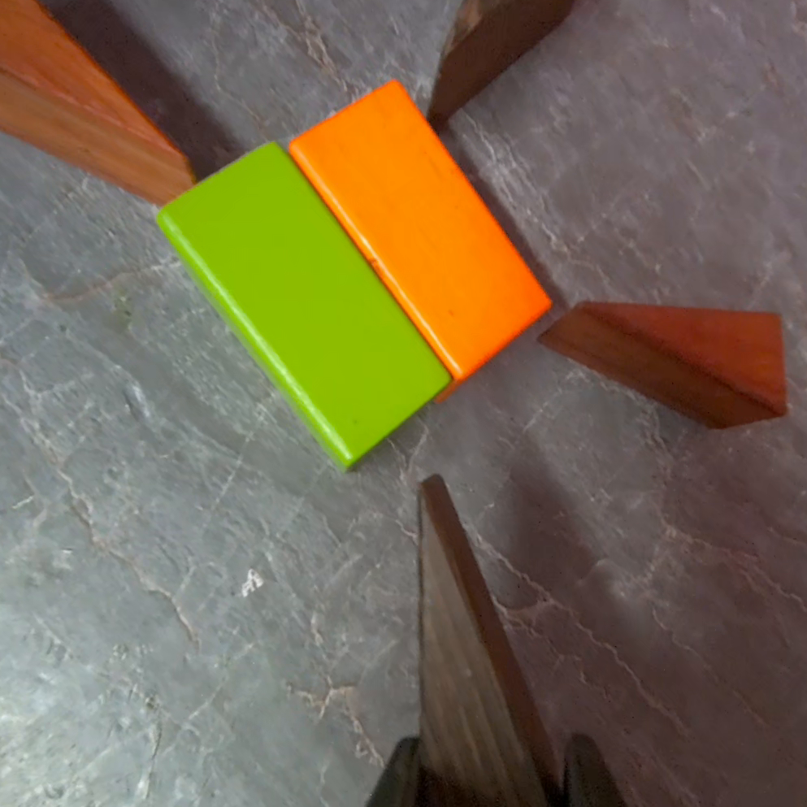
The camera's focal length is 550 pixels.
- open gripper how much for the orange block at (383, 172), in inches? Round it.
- About 1 in, judging by the image.
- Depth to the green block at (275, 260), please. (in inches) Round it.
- I'd say 4 in.
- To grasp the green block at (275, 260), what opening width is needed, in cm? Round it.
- Somewhere near 3 cm.
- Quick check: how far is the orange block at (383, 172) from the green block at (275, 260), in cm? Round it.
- I'd say 3 cm.
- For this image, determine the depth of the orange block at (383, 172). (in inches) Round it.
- Close to 5 in.
